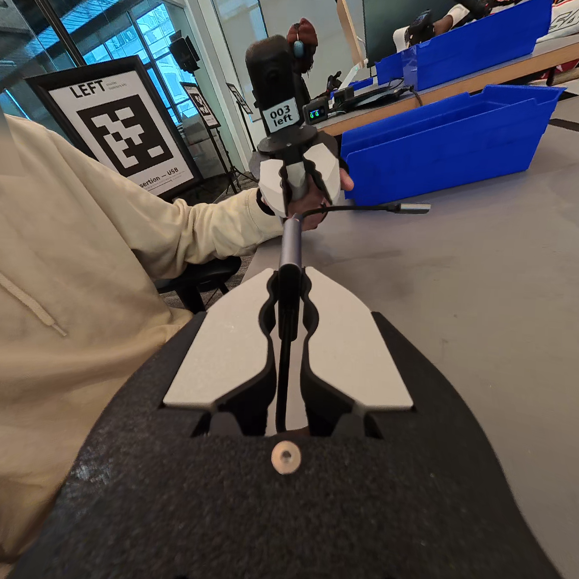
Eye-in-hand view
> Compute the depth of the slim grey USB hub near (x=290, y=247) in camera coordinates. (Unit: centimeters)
Around 12.6 centimeters.
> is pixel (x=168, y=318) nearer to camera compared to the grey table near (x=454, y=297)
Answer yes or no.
No.
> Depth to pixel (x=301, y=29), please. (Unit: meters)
Around 1.649 meters.
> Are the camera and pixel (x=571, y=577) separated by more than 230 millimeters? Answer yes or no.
No.
